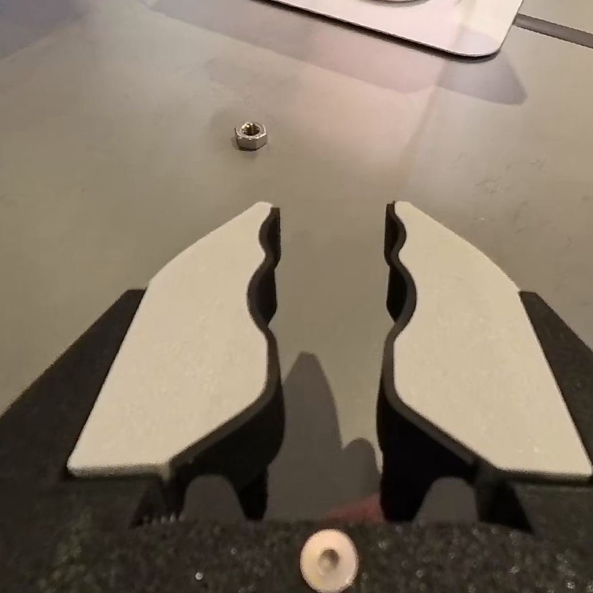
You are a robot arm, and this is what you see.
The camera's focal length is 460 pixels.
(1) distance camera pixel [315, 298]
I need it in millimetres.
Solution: 207 millimetres.
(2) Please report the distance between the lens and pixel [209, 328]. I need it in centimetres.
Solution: 8.7 centimetres.
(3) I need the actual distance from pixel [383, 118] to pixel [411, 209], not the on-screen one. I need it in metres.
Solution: 0.184 metres.
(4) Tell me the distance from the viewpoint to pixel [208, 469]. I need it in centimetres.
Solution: 7.0 centimetres.
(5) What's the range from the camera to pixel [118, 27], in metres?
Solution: 0.327 metres.
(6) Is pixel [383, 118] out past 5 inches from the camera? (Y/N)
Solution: Y.
